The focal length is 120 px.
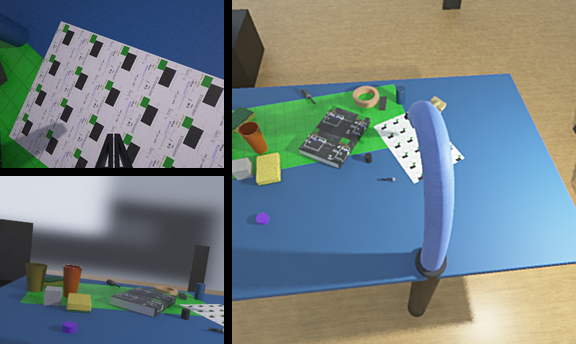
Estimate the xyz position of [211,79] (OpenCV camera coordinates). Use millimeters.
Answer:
(115, -5, 145)

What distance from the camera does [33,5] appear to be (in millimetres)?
224

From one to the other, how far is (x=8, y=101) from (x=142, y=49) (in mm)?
238

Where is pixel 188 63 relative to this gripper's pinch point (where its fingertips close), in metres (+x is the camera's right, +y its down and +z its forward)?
(0.092, -0.072, 0.046)

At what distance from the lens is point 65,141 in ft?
0.59

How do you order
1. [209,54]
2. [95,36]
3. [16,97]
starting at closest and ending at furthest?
[209,54] → [95,36] → [16,97]

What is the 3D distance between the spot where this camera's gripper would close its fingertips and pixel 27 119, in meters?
0.17

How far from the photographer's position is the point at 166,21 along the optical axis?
164mm

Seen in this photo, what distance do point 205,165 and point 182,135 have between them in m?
0.04

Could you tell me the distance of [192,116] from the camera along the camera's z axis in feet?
0.48

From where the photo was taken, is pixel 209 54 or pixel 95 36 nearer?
pixel 209 54

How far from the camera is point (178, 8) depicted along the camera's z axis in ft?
0.53

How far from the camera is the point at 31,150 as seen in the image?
7.64 inches

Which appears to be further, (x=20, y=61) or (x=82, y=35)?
(x=20, y=61)

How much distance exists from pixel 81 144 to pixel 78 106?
0.05 meters

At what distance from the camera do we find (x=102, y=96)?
175mm

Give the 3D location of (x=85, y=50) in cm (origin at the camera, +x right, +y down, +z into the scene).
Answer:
(-4.1, -5.1, 18.9)

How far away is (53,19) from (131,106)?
193 mm

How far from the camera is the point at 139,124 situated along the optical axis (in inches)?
6.27

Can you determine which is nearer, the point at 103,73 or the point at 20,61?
the point at 103,73

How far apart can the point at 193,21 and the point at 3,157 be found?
1.150 feet

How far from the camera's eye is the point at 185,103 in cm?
14.9

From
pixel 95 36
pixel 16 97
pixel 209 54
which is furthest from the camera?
pixel 16 97

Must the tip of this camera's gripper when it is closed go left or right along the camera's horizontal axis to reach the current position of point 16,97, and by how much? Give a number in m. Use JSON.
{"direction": "left", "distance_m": 0.163}

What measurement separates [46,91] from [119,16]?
0.528 feet

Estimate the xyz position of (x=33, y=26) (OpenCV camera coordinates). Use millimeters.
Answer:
(-139, -101, 219)
